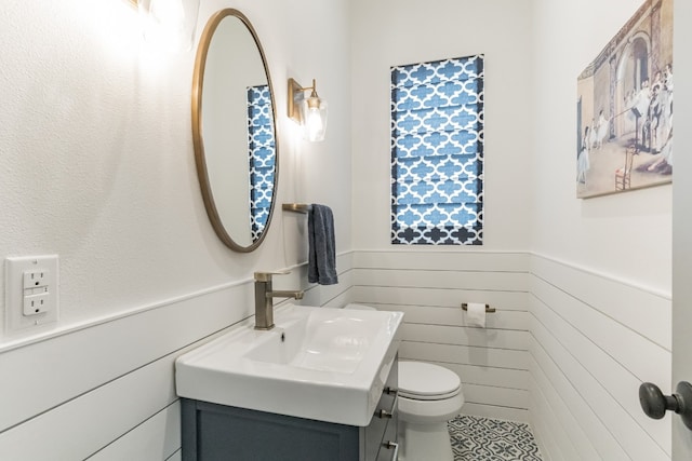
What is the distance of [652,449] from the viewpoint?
91cm

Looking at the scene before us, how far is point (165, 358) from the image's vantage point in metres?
0.88

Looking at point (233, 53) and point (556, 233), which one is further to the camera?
point (556, 233)

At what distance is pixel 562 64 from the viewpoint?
1.67 m

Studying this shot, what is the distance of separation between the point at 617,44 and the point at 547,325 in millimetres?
1350

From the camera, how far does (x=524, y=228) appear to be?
2.31 metres

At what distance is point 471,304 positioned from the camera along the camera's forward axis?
2.30m

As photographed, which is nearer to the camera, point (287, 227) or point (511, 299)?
point (287, 227)

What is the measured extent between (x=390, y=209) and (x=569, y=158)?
47.1 inches

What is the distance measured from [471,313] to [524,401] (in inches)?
26.2

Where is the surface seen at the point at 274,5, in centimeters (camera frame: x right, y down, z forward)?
(-30, -94, 147)

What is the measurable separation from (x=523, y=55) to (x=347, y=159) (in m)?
1.33

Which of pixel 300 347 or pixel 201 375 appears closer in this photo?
pixel 201 375

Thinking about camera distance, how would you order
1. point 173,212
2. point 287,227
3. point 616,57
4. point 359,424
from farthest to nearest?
point 287,227 > point 616,57 > point 173,212 > point 359,424

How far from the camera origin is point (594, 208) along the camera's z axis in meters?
1.29

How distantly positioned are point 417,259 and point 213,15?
1.88 meters

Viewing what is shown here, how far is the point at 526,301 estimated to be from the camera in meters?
2.29

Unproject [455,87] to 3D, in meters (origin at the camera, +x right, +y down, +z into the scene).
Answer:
(0.75, -0.98, 2.41)

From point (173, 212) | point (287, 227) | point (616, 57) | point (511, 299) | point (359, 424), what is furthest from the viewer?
point (511, 299)

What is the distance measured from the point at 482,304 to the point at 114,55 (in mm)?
2250

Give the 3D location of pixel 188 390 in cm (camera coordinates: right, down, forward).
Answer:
(-40, 40, 89)

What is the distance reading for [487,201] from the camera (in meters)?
2.38

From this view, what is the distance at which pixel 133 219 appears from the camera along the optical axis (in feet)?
2.63
